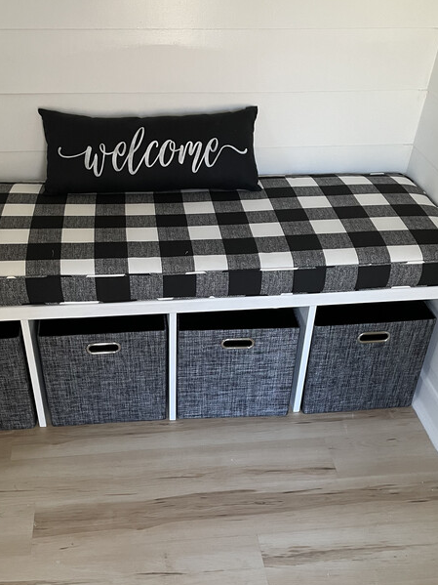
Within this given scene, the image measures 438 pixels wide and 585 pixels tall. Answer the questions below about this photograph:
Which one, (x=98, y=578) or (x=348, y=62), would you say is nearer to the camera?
(x=98, y=578)

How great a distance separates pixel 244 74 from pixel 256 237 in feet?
1.83

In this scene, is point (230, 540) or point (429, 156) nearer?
point (230, 540)

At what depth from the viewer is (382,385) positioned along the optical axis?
6.68ft

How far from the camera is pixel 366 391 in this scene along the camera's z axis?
204cm

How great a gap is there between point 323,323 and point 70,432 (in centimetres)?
82

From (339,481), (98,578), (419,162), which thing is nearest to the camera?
(98,578)

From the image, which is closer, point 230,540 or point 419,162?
point 230,540

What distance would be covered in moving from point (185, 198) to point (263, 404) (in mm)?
663

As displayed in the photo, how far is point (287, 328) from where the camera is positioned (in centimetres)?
186

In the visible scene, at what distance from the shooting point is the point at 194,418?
6.61 ft

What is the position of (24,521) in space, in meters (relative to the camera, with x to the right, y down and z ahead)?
(-0.51, 0.60, 1.67)

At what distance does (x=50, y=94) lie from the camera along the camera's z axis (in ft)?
6.55

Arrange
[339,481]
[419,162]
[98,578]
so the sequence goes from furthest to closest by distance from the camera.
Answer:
1. [419,162]
2. [339,481]
3. [98,578]

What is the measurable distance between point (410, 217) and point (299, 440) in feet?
2.37

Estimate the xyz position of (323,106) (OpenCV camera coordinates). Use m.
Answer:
(0.32, -0.58, 2.14)

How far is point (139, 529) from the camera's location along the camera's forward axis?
167 cm

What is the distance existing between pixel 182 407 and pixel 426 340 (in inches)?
29.5

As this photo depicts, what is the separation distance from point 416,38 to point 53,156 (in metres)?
1.14

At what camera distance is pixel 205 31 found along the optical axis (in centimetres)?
197

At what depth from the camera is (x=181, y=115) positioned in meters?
2.04

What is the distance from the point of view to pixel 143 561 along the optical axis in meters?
1.60

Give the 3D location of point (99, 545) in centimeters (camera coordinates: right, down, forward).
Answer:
(-30, 64, 163)
